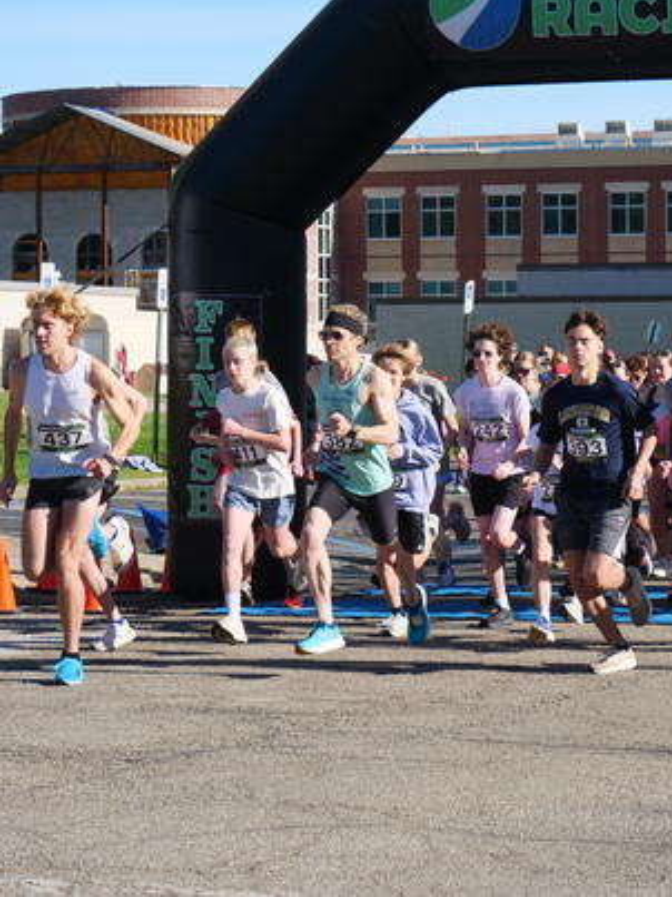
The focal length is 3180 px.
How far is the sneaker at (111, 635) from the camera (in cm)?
1622.4
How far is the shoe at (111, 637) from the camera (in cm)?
1622.4
